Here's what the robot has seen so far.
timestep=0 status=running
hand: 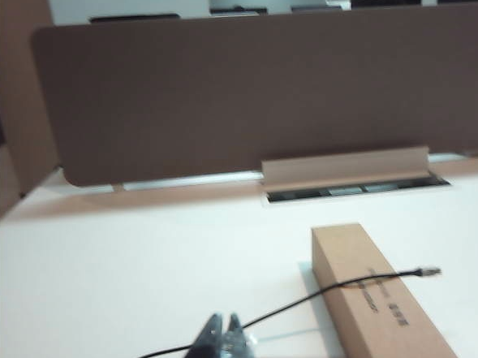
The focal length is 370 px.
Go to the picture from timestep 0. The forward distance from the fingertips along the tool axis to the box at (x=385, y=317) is seven inches.
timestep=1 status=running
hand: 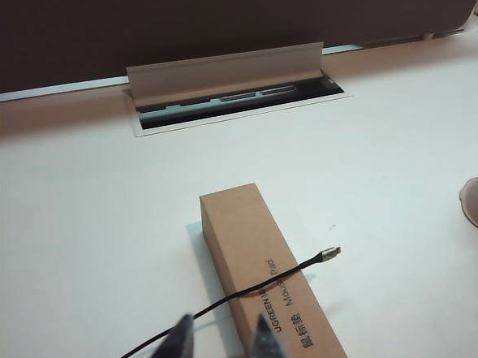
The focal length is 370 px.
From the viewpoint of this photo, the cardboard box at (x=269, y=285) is thirteen inches away.
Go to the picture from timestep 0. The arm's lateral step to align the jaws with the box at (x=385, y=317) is five inches to the right.
